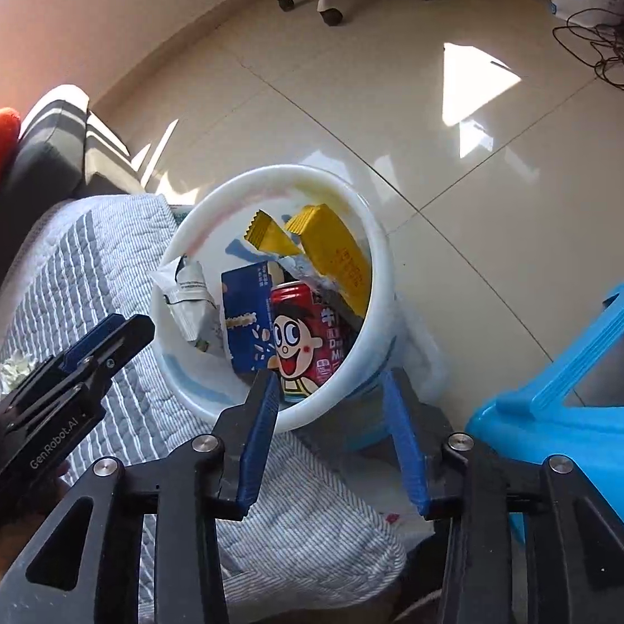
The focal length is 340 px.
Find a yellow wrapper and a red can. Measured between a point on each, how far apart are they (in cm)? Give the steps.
Yellow wrapper: pixel (331, 249), depth ≈ 22.7 cm
Red can: pixel (310, 335), depth ≈ 24.0 cm
Gap across the image ≈ 6.1 cm
Depth gap = 24.0 - 22.7 = 1.3 cm
Total distance = sqrt(gap across the image^2 + depth gap^2) = sqrt(6.1^2 + 1.3^2) = 6.2 cm
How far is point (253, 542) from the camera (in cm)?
19.8
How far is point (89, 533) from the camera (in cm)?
4.2
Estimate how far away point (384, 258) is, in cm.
19.1
